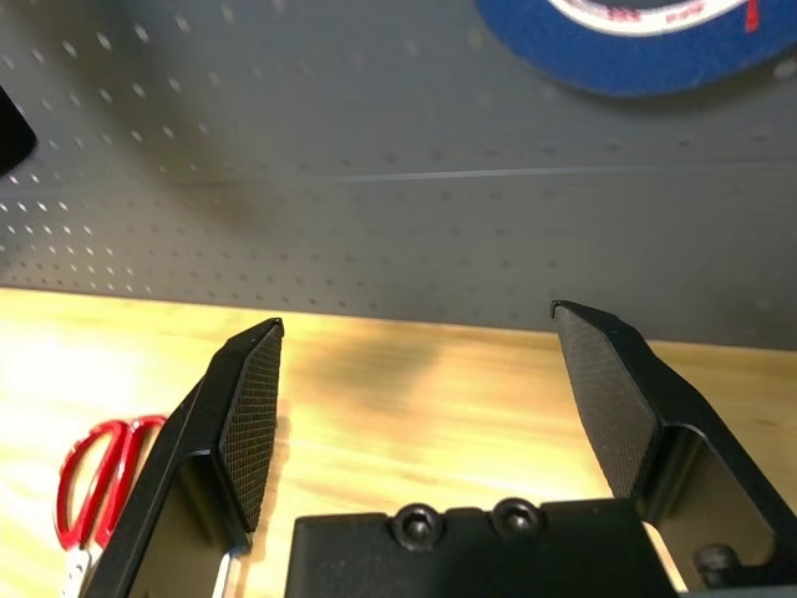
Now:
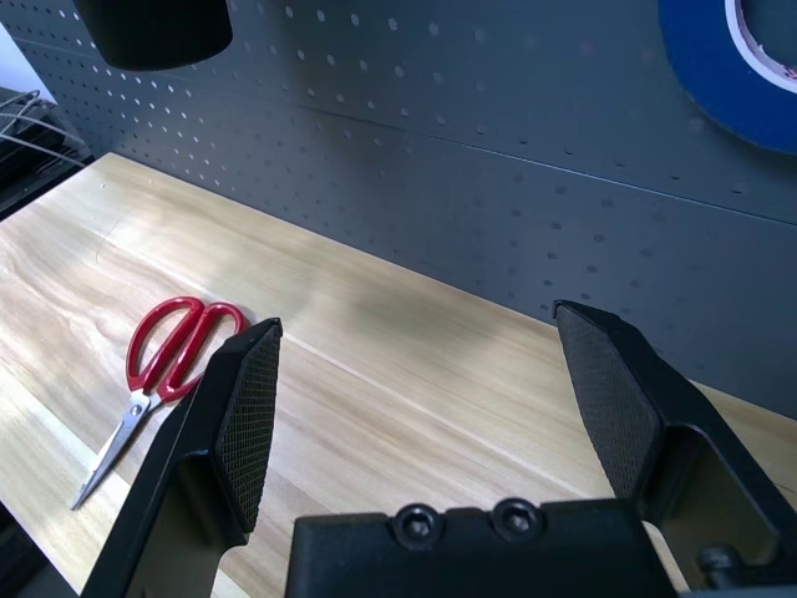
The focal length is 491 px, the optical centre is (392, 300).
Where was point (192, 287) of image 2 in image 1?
[110, 409]
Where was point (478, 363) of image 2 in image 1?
[431, 392]
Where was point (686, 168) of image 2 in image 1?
[560, 137]
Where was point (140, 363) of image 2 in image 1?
[70, 514]
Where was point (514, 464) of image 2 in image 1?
[499, 489]
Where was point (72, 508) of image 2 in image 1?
out of view
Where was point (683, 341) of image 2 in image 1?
[622, 306]
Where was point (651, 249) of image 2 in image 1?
[558, 226]
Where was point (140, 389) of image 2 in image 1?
[76, 545]
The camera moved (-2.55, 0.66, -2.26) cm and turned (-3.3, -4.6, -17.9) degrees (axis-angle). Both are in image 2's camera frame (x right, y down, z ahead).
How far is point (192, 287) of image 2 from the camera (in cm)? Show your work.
Same point in image 1: (110, 409)
Lens distortion: small
Corrected for the turn = (110, 409) rotated by (3.3, 4.6, 17.9) degrees = (147, 295)
Disparity in x = 147 - 192 = -45 px
Pixels from centre = 147 - 392 = -245 px
Depth = (focal length * move right - pixels from centre * move ahead) / disparity = (491 * (-2.55) - (-245) * (-2.26)) / (-45) = (-1252.05 - 553.7) / (-45) = -1805.75 / (-45) = 40.1 cm
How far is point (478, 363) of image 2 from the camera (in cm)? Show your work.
Same point in image 1: (431, 392)
Lens distortion: small
Corrected for the turn = (431, 392) rotated by (3.3, 4.6, 17.9) degrees = (444, 378)
Disparity in x = 444 - 478 = -34 px
Pixels from centre = 444 - 392 = 52 px
Depth = (focal length * move right - pixels from centre * move ahead) / disparity = (491 * (-2.55) - 52 * (-2.26)) / (-34) = (-1252.05 - (-117.52)) / (-34) = -1134.53 / (-34) = 33.4 cm
